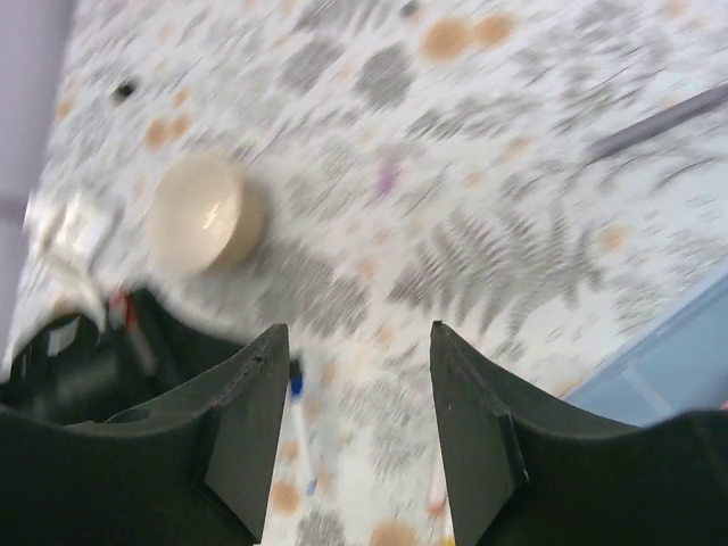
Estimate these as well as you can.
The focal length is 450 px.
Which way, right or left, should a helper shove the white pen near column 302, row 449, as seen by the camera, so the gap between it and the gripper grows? left
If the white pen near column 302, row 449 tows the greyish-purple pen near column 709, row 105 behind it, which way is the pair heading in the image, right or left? left
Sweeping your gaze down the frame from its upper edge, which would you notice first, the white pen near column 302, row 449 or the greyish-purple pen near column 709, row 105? the greyish-purple pen
